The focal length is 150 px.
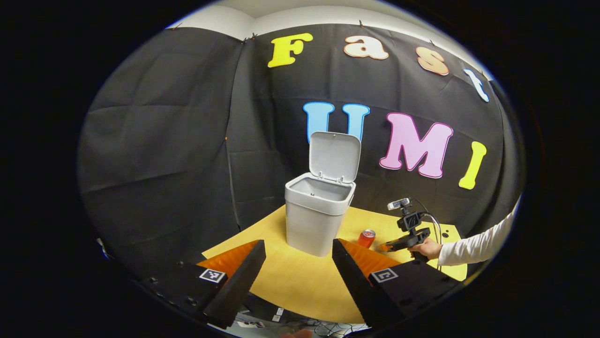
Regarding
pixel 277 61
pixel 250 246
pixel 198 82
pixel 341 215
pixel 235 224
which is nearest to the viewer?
pixel 250 246

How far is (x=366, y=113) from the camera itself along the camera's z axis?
0.597 m

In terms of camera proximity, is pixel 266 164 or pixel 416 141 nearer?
pixel 416 141

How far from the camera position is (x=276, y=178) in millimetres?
973

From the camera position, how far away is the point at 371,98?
21.95 inches

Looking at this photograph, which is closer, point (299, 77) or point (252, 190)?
point (299, 77)

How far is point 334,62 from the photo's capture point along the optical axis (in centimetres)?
54.2

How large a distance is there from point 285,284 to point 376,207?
0.673m

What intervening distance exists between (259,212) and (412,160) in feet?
3.385

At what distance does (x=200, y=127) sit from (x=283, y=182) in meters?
0.624

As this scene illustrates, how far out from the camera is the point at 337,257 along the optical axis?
0.395ft

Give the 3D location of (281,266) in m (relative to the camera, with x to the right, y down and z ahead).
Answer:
(-0.066, 0.373, 0.431)

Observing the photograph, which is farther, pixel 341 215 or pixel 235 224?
pixel 235 224

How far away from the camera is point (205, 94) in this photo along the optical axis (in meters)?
0.546

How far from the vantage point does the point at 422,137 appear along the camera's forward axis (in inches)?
19.95

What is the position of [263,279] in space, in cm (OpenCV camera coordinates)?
(-12.1, 39.5, 36.2)

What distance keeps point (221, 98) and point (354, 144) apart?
0.709 m

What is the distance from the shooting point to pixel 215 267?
0.076 m

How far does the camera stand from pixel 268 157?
0.923 metres

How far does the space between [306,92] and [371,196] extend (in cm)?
72.6

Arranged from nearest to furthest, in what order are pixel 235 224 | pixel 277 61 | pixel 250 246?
pixel 250 246, pixel 277 61, pixel 235 224

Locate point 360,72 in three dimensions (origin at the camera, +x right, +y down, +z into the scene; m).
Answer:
(0.286, -0.547, 0.519)

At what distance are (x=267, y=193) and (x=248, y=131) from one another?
19.36 inches
